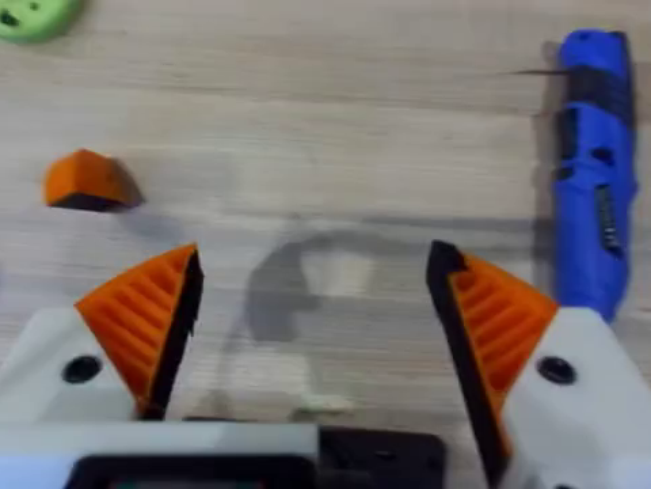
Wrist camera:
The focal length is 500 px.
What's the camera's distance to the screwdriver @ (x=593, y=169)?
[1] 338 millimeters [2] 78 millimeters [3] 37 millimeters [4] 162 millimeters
1
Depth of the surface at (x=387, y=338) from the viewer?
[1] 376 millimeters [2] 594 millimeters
1
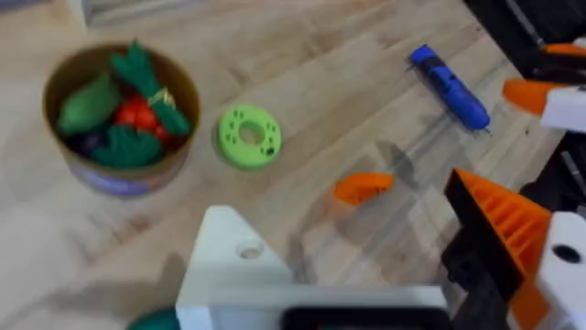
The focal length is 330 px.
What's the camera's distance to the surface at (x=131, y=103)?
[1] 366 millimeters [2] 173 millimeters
1
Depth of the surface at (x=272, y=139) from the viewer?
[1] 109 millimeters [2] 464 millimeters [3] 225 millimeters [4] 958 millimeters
2
